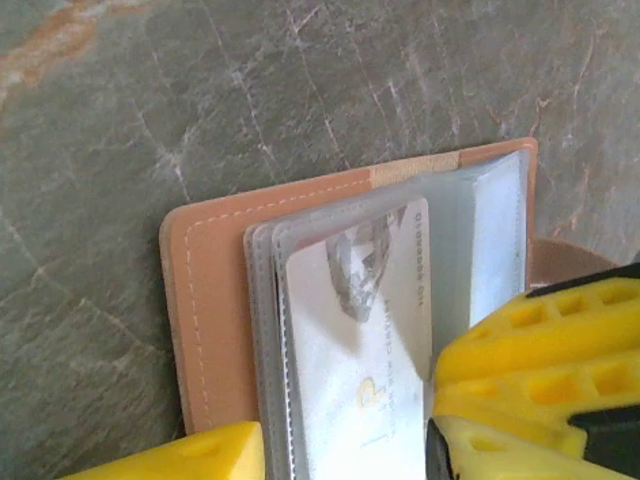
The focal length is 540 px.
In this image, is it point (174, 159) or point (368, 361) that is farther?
point (368, 361)

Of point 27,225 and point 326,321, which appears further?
point 326,321

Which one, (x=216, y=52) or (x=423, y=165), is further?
(x=423, y=165)

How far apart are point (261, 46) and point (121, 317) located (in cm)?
5.7

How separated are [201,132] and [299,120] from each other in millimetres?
25

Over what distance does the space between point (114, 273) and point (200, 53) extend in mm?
41

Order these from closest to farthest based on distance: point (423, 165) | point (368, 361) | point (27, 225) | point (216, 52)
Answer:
point (27, 225) < point (216, 52) < point (368, 361) < point (423, 165)

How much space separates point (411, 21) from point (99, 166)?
0.093 metres

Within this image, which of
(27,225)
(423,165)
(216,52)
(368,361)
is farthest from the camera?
(423,165)

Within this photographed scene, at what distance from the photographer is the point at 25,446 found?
8.1 cm

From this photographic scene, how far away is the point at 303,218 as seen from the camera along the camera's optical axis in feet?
0.350

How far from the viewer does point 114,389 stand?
0.297 feet

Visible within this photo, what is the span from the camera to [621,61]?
0.300m

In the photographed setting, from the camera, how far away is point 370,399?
12.6 cm

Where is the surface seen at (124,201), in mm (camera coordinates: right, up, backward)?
(-32, 6, -88)

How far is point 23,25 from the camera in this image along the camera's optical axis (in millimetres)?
74

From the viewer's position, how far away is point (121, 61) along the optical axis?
84 mm

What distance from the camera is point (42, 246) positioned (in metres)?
0.079

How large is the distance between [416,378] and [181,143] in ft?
0.287

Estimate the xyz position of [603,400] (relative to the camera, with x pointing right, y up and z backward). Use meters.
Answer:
(0.057, -0.032, -0.105)

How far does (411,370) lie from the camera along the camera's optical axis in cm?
13.9

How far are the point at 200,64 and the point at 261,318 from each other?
1.87 inches

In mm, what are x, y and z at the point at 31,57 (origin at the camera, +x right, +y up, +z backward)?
(-40, 25, -75)
